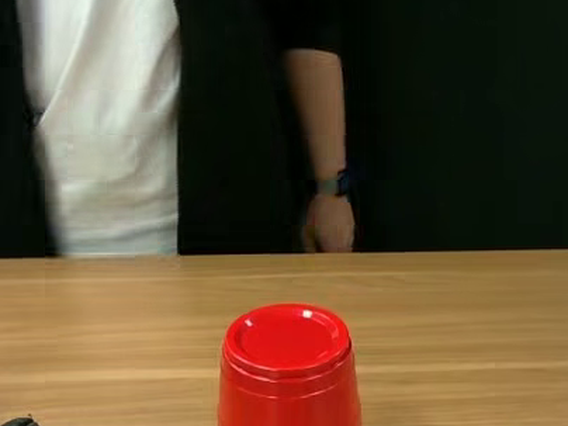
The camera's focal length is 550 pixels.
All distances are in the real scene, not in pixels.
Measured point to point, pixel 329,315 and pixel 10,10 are 20.5 inches apart.
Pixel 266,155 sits 26.0 inches from the camera.
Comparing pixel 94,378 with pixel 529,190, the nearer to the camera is pixel 94,378.
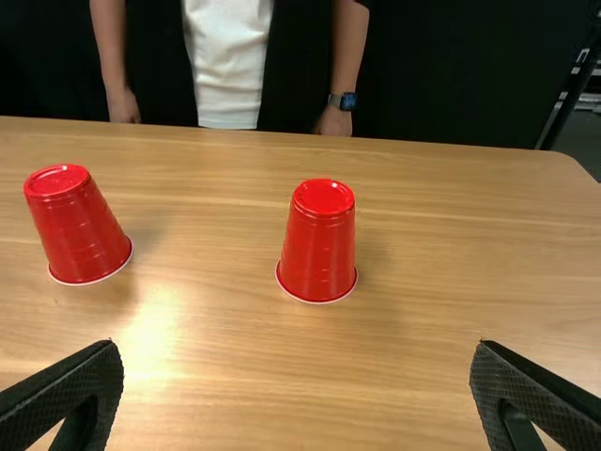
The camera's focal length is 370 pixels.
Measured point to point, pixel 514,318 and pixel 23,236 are 24.2 inches apart.
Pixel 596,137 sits 67.1 inches from the camera.
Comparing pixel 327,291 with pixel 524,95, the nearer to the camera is pixel 327,291.
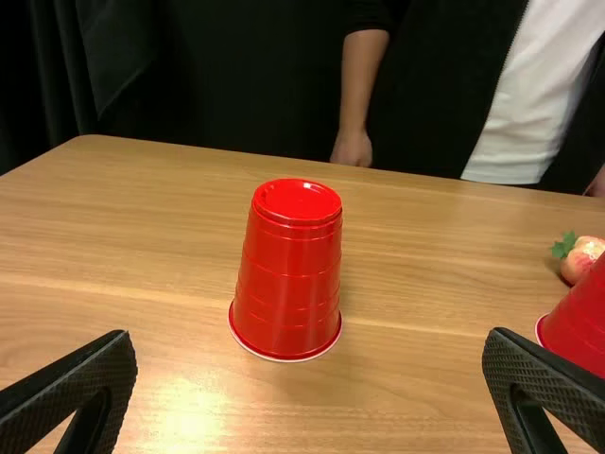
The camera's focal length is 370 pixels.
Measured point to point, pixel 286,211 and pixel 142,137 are 21.7 inches apart.
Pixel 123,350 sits 3.0 inches from the camera.
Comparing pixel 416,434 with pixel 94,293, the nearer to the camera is pixel 416,434.
